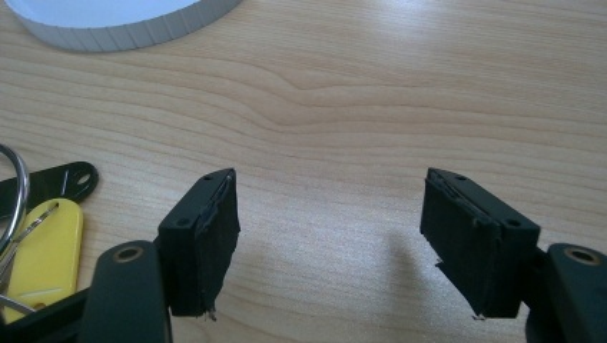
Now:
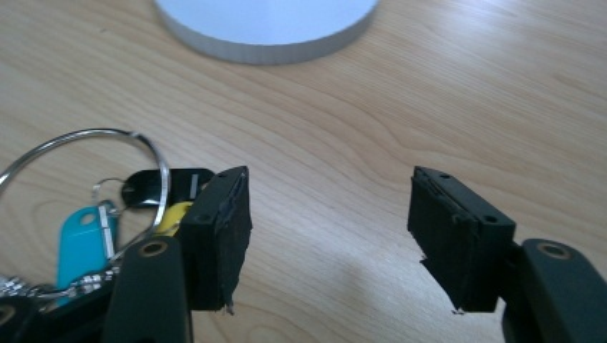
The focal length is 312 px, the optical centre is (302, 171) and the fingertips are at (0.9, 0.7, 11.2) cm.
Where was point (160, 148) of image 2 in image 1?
[25, 154]
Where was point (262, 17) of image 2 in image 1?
out of view
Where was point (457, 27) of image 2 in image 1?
out of view
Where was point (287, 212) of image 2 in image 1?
[175, 184]
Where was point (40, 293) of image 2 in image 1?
out of view
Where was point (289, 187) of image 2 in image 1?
[177, 159]
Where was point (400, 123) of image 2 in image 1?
[294, 68]
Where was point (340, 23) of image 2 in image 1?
out of view
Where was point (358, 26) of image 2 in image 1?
out of view
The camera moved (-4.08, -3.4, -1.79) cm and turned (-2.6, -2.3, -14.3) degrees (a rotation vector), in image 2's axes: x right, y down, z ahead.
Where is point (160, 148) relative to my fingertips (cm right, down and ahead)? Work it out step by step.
Same point in image 1: (25, 154)
Lens distortion: small
Without the rotation = (25, 154) rotated by (2.6, 2.3, 14.3) degrees = (58, 76)
Parallax in x = 58 - 160 = -102 px
Pixels from centre = 58 - 302 = -244 px
Depth = (focal length × move right - pixels from centre × move ahead) / parallax = (312 × (-4.08) - (-244) × (-1.79)) / (-102) = (-1272.96 - 436.76) / (-102) = -1709.72 / (-102) = 16.8 cm
Right of the camera = (x - centre x) × depth / focal length = (160 - 302) × 16.8 / 312 = -7.6 cm
Down from the camera = (y - centre y) × depth / focal length = (148 - 171) × 16.8 / 312 = -1.2 cm
From the fingertips = (right, down, depth) - fingertips = (-7.6, -1.2, 16.8) - (0.9, 0.7, 11.2) = (-8.5, -1.9, 5.6) cm
Between the fingers? no
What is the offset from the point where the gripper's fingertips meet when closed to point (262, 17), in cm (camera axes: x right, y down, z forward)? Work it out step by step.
Same point in image 1: out of view, so can't triangulate
Depth by eye ≈ 20.2 cm
Right of the camera = (x - centre x) × depth / focal length = (262 - 302) × 20.2 / 312 = -2.6 cm
Down from the camera = (y - centre y) × depth / focal length = (17 - 171) × 20.2 / 312 = -10.0 cm
From the fingertips = (right, down, depth) - fingertips = (-2.6, -10.0, 20.2) - (0.9, 0.7, 11.2) = (-3.5, -10.7, 9.0) cm
Between the fingers? no
